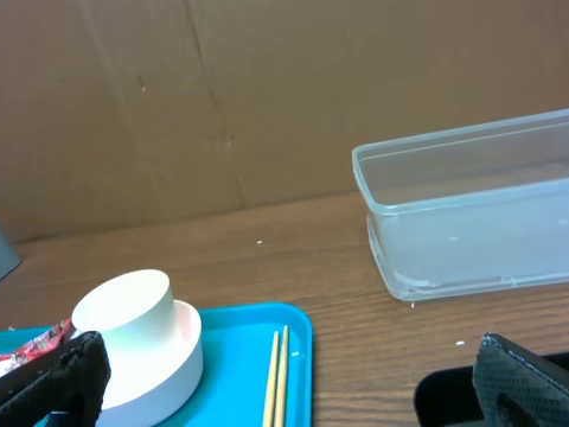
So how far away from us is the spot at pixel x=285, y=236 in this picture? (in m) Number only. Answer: 0.545
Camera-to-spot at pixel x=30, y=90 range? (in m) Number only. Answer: 0.594
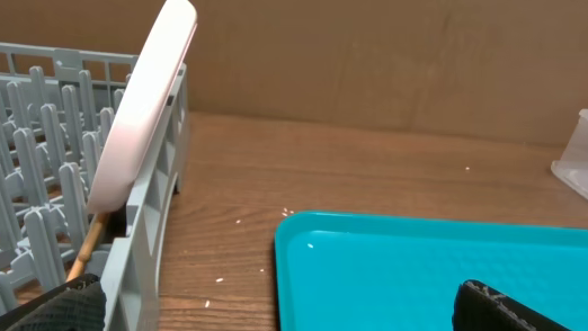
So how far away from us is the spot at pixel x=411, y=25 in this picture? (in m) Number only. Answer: 0.565
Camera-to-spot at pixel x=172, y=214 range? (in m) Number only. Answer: 0.373
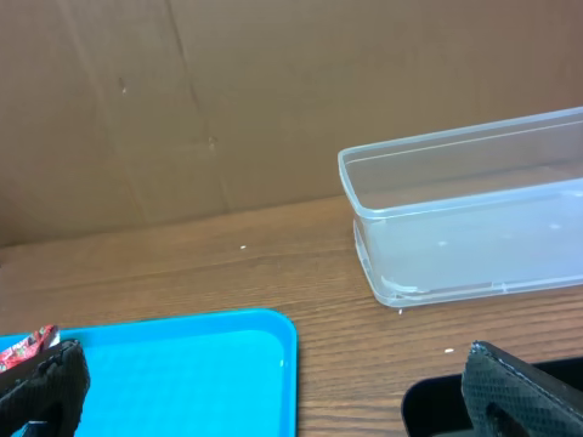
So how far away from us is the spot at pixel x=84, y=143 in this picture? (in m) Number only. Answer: 0.604
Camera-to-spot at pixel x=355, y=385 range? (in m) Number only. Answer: 0.310
